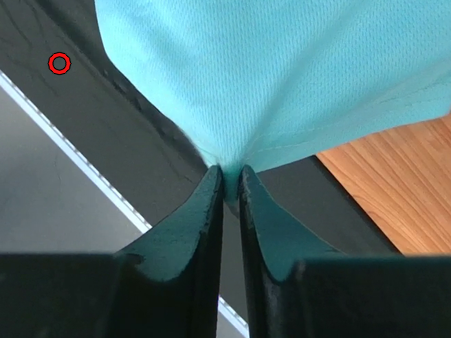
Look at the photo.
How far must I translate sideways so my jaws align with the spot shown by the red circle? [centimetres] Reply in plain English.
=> 10.0 cm left to line up with the spot shown by the red circle.
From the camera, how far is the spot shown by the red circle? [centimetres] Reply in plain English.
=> Its depth is about 25.3 cm.
